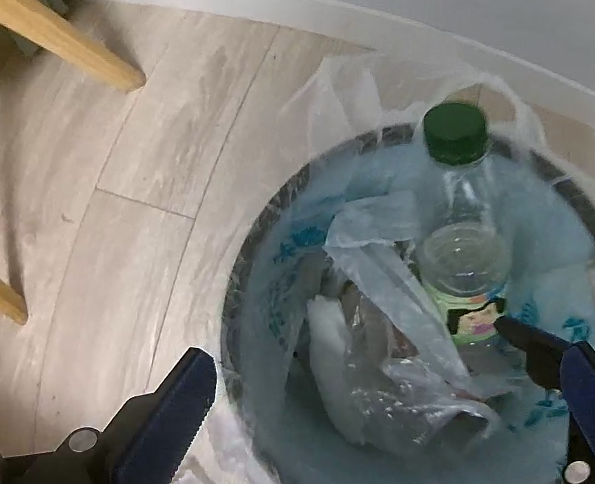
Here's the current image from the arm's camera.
Could you estimate how far the bin at [253, 266] is from the camera?
Around 0.220m.
Camera-to-spot at pixel [230, 169] range?
Around 0.563m.
How far does the spot at pixel [97, 381] lie from the point of view of this shot?
Around 0.500m.
Which sits further from the lens, the spot at pixel [101, 237] or the spot at pixel [453, 216]?
The spot at pixel [101, 237].
